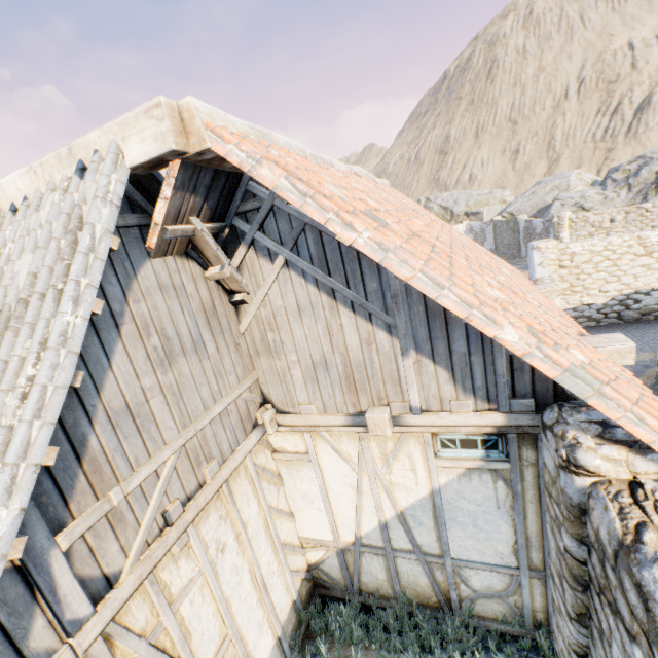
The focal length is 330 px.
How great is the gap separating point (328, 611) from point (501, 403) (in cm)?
394

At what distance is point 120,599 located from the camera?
217cm

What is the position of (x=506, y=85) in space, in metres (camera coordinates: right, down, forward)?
(34.63, -47.48, 64.25)

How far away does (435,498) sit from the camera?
12.1 feet

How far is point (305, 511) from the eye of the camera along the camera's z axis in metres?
4.50

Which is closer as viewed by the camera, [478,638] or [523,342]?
[523,342]

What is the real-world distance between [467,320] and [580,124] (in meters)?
67.5

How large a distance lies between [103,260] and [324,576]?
16.7ft

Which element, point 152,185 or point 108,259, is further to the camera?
point 152,185

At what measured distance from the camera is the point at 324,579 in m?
4.84

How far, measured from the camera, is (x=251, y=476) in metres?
3.88

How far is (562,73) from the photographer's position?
57969mm

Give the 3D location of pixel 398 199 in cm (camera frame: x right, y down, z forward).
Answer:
(130, -241, 615)

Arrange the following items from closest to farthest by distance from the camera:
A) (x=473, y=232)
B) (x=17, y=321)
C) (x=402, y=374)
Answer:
(x=17, y=321), (x=402, y=374), (x=473, y=232)

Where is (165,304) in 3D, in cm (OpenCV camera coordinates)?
(-140, -21, 280)

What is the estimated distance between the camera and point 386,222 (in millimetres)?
2803

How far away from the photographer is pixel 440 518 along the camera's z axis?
3752mm

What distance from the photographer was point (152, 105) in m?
2.12

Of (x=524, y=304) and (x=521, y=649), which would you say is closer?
(x=524, y=304)

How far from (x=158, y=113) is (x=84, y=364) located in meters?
1.70

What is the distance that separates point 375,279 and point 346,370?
3.35ft

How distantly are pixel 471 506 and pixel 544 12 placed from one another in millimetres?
100650

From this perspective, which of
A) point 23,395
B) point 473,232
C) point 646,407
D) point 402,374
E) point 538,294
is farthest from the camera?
point 473,232
